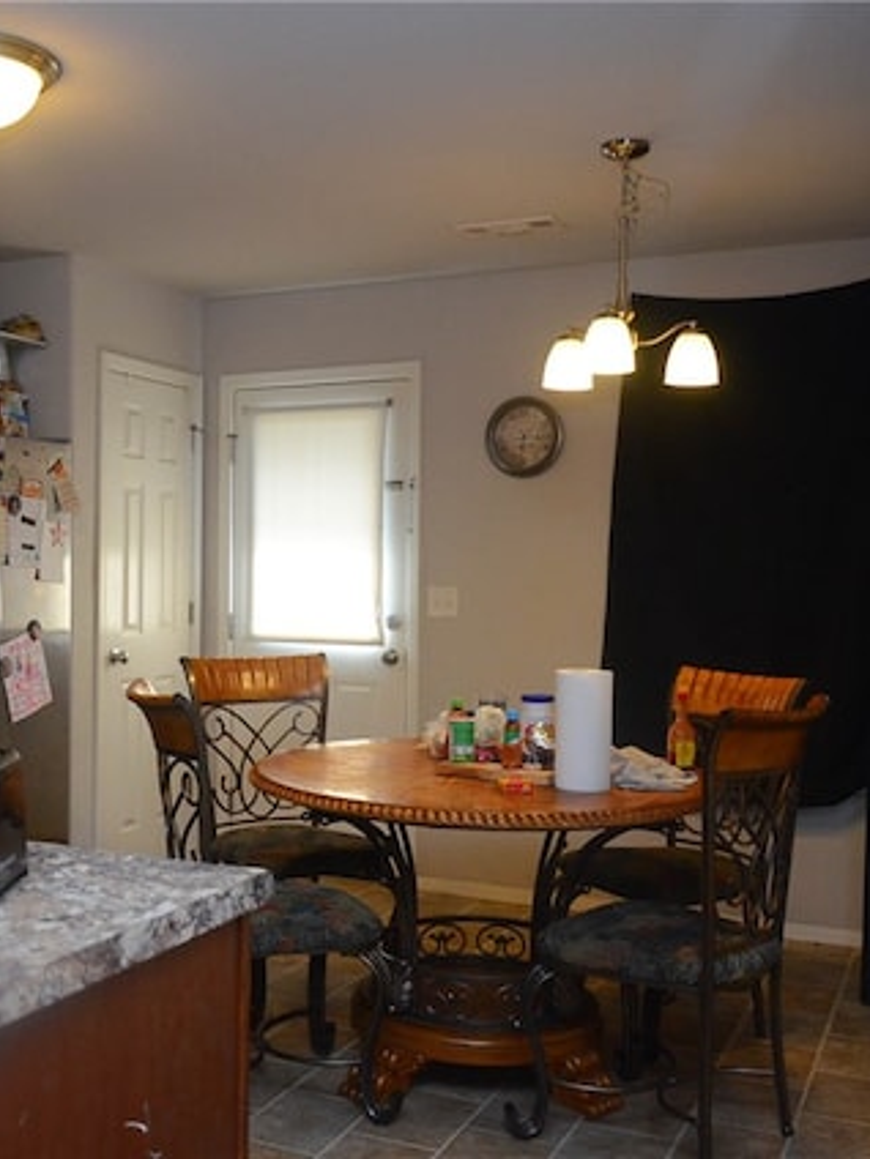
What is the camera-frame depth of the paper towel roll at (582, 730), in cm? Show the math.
Edge pixels: (584, 667), (582, 794)
Physical size across the view ≈ 28.8 cm
Apparent size = √((584 - 582)² + (794 - 667)²) = 127 px
Focal length ≈ 1270 px
Depth = focal length × physical size / apparent size = 1270 × 28.8 / 127 = 288.0 cm
